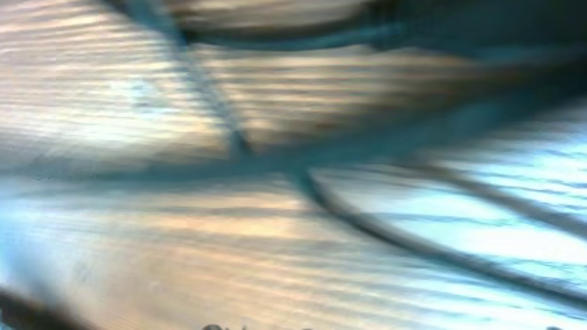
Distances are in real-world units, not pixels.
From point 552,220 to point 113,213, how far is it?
0.16m

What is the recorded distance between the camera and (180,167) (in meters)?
0.14

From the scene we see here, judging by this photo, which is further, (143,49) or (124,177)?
(124,177)

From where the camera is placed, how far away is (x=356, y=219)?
0.371 ft

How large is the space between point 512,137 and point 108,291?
24.5 cm

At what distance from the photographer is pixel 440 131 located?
0.284 feet

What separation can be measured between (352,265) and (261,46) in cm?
6.7

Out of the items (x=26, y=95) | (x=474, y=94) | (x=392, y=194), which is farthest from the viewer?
(x=26, y=95)

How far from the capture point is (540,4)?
67 millimetres

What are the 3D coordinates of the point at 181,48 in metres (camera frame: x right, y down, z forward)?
(-0.027, -0.028, 0.105)

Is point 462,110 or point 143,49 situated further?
point 143,49

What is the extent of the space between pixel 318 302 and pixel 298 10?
99mm

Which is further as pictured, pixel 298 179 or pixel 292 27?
pixel 298 179

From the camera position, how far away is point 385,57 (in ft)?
0.27

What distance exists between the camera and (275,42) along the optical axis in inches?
3.60

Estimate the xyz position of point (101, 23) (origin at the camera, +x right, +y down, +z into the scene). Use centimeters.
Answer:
(-4.9, -3.6, 11.2)

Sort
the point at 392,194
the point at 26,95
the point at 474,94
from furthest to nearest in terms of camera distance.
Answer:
1. the point at 26,95
2. the point at 392,194
3. the point at 474,94

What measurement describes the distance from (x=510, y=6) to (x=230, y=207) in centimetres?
9.4

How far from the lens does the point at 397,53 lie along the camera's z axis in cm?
8.1

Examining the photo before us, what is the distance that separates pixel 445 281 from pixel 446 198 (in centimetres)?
2.8

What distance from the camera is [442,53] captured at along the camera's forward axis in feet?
0.25

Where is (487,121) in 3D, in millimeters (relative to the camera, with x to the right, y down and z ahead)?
(35, -8, 81)

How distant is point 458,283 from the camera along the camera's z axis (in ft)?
0.36
